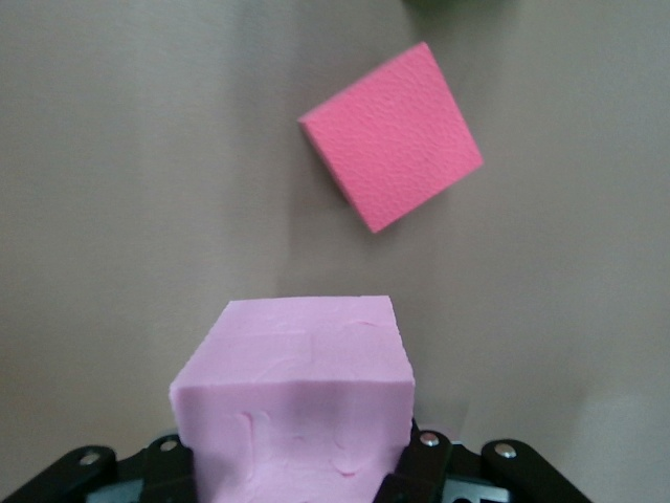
- the pink block @ (x=392, y=136) aperture needed: 5.9 cm
- estimated depth of the pink block @ (x=392, y=136): 16.9 cm
